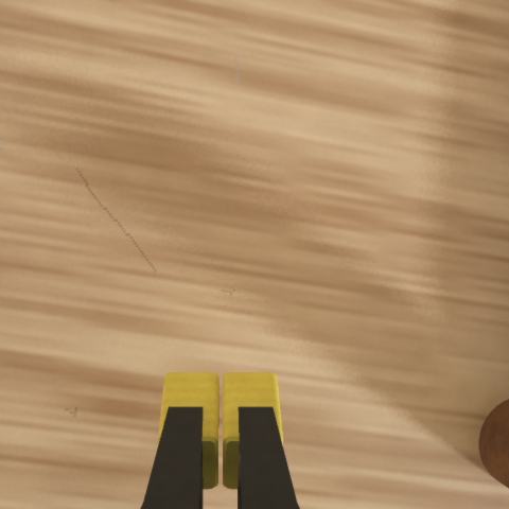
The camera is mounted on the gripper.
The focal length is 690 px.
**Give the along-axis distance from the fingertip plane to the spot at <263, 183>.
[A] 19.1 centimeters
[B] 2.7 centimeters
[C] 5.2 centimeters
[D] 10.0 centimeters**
C

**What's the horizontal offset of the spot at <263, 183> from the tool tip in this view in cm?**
0.9 centimeters to the right

